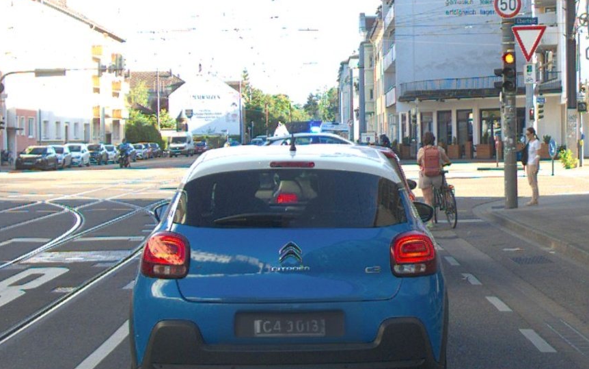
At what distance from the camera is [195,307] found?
220 inches

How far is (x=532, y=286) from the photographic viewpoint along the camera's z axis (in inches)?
468

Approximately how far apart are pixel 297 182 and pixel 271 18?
111ft

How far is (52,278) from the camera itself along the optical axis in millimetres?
12612

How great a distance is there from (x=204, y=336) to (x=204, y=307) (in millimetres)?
145

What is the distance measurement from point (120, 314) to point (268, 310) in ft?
15.4

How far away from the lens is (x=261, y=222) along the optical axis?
568 cm

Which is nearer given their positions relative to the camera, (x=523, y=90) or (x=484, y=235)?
(x=484, y=235)

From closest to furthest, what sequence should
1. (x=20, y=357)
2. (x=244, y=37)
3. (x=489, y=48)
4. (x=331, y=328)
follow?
(x=331, y=328) < (x=20, y=357) < (x=244, y=37) < (x=489, y=48)

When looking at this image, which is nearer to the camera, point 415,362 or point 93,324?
point 415,362

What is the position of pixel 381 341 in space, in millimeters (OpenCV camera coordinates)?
(439, 747, 5557)

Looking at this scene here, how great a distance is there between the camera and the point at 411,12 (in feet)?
241

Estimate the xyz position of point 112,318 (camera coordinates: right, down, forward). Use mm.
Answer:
(-1573, 1108, 9893)

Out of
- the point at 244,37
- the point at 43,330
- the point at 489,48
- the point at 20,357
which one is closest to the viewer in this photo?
the point at 20,357

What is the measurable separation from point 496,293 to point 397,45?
63158 mm

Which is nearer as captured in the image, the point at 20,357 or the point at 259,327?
the point at 259,327

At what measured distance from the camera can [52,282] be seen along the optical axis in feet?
40.5

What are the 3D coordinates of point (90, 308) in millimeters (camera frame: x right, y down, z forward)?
(-1857, 1076, 10450)

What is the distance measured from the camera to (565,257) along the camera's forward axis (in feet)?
46.8

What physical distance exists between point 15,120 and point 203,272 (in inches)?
3031

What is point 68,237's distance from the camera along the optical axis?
18.1 meters

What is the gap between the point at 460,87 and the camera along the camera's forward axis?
241 feet

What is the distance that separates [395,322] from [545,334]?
370 cm
